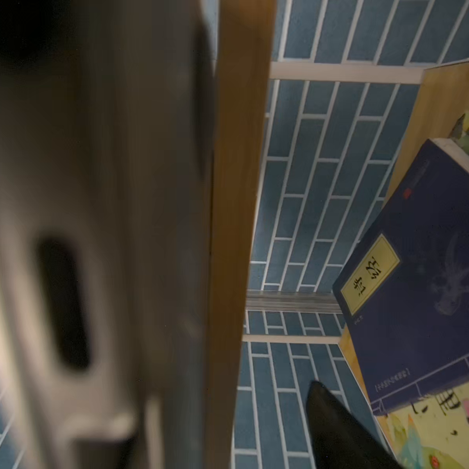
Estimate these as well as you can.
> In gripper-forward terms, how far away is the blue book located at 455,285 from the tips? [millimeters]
83
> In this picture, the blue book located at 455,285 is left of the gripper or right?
right
